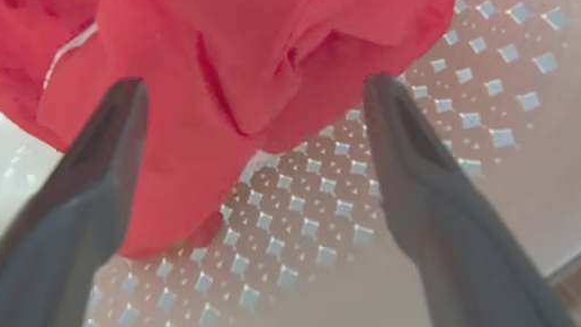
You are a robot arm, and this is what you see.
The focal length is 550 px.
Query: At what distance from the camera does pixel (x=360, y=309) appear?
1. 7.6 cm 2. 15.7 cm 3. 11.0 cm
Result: 2
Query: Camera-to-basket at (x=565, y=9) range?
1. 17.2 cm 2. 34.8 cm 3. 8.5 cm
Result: 1
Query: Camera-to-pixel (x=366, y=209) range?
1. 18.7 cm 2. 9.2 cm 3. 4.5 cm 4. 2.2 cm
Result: 1
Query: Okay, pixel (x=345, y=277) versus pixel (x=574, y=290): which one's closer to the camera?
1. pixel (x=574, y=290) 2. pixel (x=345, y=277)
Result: 1
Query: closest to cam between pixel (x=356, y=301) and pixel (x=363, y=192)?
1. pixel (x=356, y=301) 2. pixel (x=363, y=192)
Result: 1
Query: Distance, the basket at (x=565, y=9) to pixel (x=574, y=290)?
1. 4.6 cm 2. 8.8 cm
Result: 2
